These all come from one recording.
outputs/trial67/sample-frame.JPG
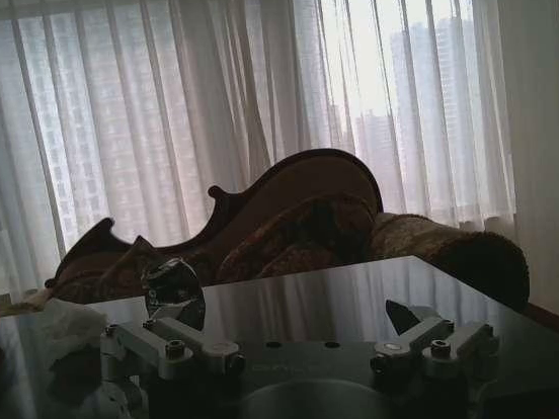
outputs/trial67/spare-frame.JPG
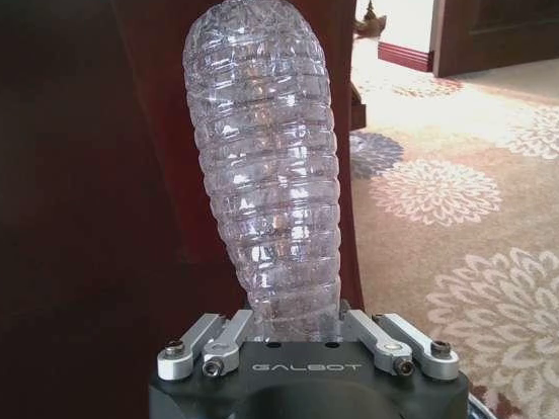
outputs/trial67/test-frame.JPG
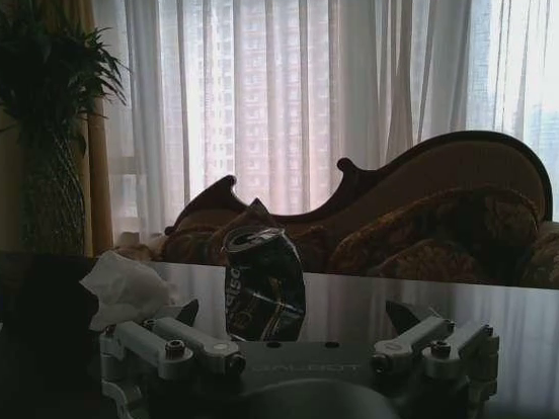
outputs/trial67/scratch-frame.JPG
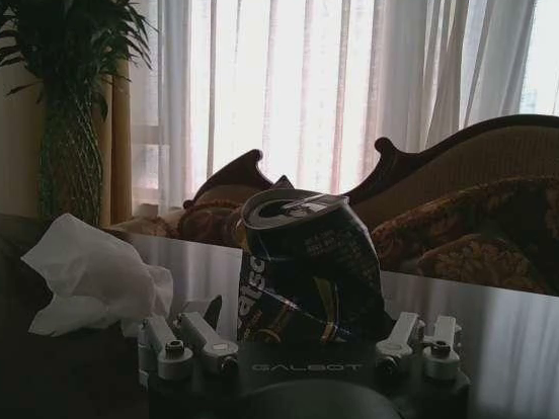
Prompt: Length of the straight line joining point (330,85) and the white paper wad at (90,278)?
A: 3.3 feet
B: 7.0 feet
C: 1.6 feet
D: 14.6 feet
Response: B

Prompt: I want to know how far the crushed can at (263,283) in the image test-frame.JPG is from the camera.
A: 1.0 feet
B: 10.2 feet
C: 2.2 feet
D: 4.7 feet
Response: A

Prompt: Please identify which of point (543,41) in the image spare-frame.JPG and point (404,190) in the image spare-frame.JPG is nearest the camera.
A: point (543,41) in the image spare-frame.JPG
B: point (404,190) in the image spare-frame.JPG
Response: B

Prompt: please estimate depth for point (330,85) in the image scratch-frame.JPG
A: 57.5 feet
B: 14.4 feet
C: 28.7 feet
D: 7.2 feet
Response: D

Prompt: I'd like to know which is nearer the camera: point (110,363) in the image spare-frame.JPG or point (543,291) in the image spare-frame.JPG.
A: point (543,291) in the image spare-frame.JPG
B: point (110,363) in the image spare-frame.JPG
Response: B

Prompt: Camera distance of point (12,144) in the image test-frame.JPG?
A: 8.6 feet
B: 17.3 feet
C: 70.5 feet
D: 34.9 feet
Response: A

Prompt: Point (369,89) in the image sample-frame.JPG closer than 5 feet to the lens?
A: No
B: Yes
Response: A

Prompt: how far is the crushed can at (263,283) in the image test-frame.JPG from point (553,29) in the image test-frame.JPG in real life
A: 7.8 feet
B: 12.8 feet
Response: A

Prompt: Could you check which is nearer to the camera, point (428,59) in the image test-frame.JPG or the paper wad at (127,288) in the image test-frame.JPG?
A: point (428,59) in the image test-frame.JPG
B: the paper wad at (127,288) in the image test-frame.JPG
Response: B

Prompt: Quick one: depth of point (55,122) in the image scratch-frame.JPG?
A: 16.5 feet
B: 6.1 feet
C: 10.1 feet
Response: B

